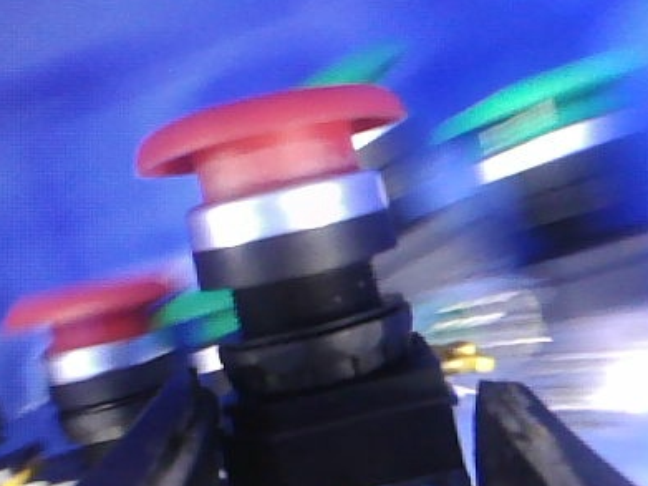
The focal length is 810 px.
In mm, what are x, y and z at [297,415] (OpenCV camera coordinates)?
(-4, 23, 109)

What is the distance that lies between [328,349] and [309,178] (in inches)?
0.94

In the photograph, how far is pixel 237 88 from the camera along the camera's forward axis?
0.763 ft

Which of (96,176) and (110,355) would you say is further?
(96,176)

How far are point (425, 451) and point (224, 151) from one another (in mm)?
50

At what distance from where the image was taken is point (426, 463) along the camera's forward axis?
11.0 centimetres

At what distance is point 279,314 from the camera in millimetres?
114

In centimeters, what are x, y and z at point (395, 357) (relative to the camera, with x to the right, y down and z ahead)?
(1.0, 1.6, 11.6)

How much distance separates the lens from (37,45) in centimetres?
23.5

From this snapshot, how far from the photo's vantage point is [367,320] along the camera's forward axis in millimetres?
113

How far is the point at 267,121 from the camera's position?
0.363 feet

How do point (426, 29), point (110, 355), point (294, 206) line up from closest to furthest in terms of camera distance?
point (294, 206) → point (110, 355) → point (426, 29)

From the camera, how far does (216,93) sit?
0.234 metres

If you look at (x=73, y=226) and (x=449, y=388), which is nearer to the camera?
(x=449, y=388)

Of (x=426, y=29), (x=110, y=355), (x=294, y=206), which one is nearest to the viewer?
(x=294, y=206)

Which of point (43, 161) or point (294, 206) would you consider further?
point (43, 161)

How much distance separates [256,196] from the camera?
0.369ft

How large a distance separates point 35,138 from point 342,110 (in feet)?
0.496

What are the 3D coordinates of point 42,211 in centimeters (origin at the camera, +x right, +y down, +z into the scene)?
(-8.0, -0.9, 23.7)

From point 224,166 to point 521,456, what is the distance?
0.055m

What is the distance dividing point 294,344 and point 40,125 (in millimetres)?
156

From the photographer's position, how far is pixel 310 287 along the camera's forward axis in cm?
11.3

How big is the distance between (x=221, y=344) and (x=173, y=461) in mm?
29
